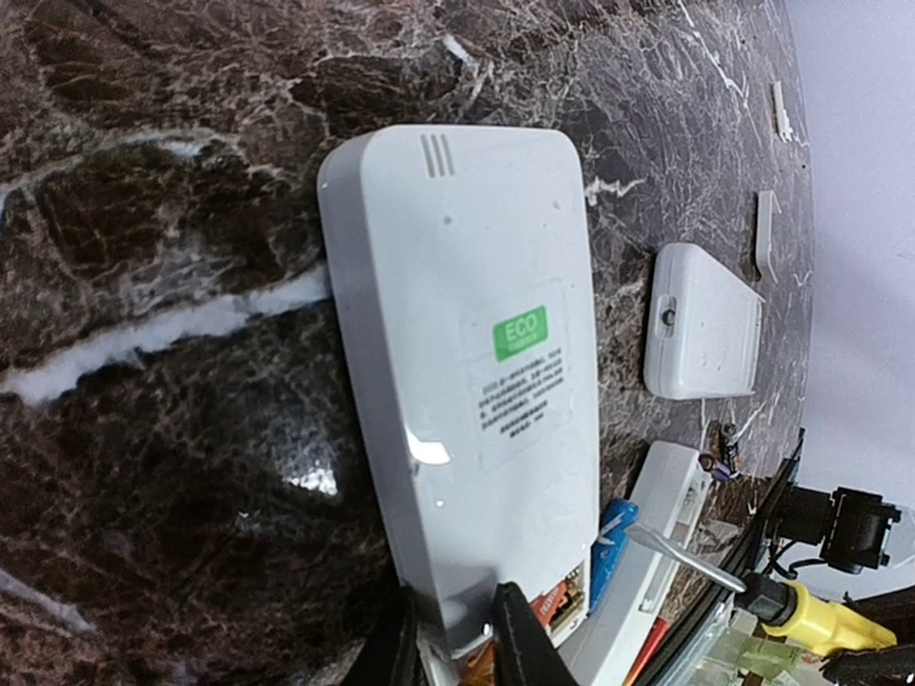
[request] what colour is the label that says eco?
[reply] it's green with pale lettering.
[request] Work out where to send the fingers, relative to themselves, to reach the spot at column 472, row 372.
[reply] Estimate: 0.2 centimetres to the right, 5.0 centimetres up and 0.9 centimetres forward.
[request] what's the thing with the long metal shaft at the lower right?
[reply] it looks like a screwdriver.
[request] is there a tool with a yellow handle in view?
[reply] yes, on the right
